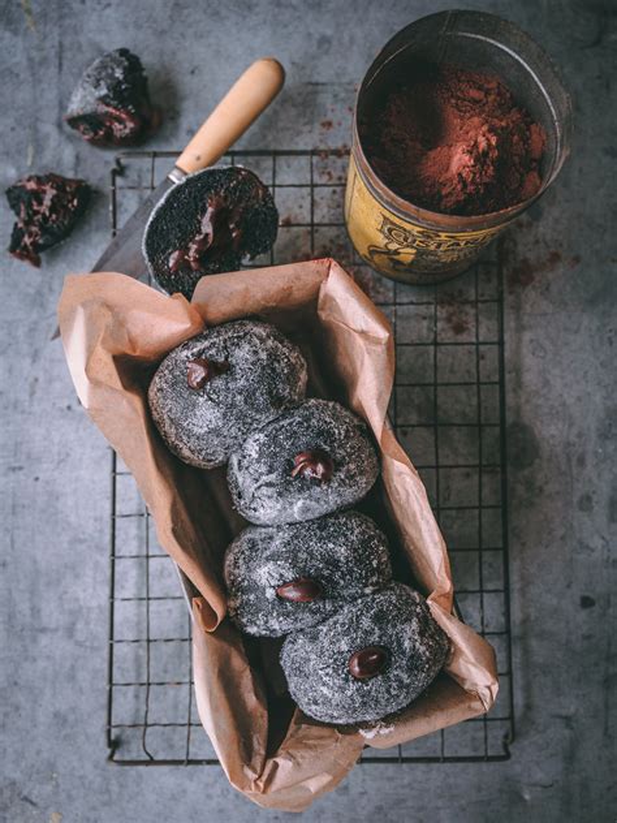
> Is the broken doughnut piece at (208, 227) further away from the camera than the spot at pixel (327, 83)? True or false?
False
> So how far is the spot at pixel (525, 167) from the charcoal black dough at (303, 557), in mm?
207
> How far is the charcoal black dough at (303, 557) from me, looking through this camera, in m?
0.505
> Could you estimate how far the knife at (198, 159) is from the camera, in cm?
55.2
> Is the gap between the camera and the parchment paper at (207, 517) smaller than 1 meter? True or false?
True
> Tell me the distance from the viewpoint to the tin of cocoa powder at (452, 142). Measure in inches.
19.9
